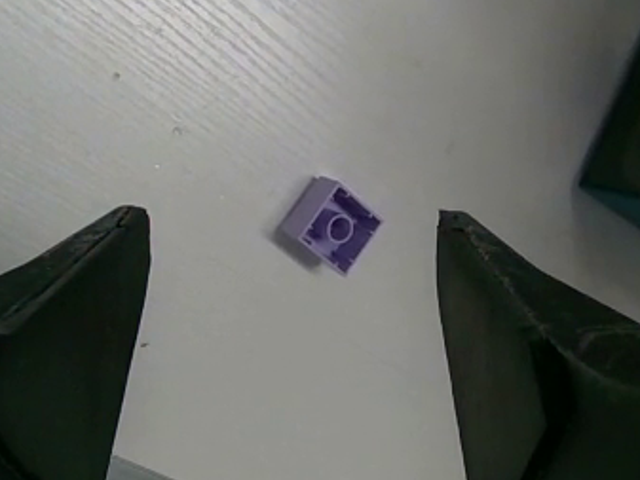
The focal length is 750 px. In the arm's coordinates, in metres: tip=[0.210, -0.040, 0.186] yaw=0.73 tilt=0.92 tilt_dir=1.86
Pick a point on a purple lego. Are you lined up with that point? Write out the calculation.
Purple lego: at (331, 224)
Where the gripper would land if it went straight down: (91, 151)
Offset right in the picture ≈ 0.099 m
Offset up in the picture ≈ -0.035 m
Picture right, in the arm's axes = (cos(yaw), sin(yaw)) = (cos(0.73), sin(0.73)) = (0.745, 0.667)
Picture up, in the arm's axes = (-sin(yaw), cos(yaw)) = (-0.667, 0.745)
Move = offset right · picture right + offset up · picture up = 0.099 · (0.745, 0.667) + (-0.035) · (-0.667, 0.745) = (0.097, 0.040) m
New position = tip + move = (0.210, -0.040) + (0.097, 0.040) = (0.307, 0.000) m
Distance to move = √(0.097² + 0.040²) = 0.105 m
Lined up (within 0.02 m)? 0.105 ≥ 0.02, so no
